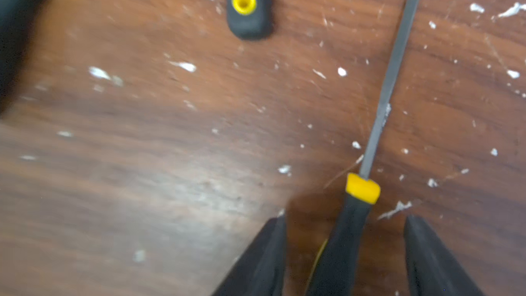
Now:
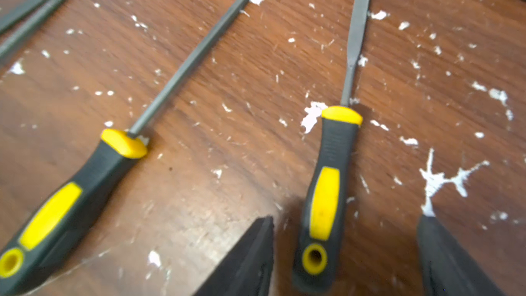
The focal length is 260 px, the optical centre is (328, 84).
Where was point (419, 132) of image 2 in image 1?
out of view
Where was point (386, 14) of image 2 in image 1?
out of view
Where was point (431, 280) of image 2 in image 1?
on the gripper
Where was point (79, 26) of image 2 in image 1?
out of view
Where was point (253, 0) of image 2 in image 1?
out of view
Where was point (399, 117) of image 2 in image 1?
out of view
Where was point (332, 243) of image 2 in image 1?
out of view
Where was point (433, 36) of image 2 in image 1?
out of view
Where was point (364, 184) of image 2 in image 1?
out of view
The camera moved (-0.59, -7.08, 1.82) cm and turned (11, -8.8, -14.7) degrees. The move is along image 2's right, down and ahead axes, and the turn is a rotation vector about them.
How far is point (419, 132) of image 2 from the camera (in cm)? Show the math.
Match in image 1: out of view, so can't triangulate
Depth ≈ 11.2 cm
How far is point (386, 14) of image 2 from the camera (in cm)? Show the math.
Match in image 1: out of view, so can't triangulate
Depth ≈ 13.1 cm
